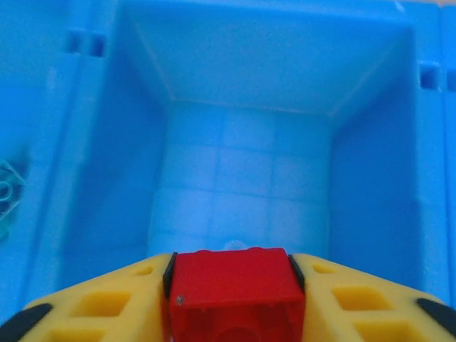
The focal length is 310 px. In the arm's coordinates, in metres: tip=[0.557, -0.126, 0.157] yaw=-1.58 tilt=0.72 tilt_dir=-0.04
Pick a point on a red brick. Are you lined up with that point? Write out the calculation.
Red brick: pixel (236, 304)
Where the gripper would land, going straight down: (233, 270)
Offset right in the image ≈ 0.000 m
Offset up in the image ≈ -0.006 m
Image right, in the arm's axes = (cos(yaw), sin(yaw)) = (cos(-1.58), sin(-1.58)) = (-0.009, -1.000)
Image up, in the arm's axes = (-sin(yaw), cos(yaw)) = (1.000, -0.009)
Move = offset right * image right + offset up * image up = 0.000 * (-0.009, -1.000) + (-0.006) * (1.000, -0.009) = (-0.006, 0.000) m
New position = tip + move = (0.557, -0.126) + (-0.006, 0.000) = (0.551, -0.126) m
Distance to move = sqrt((-0.006)^2 + 0.000^2) = 0.006 m
Lined up (within 0.02 m)? 0.006 < 0.02, so yes
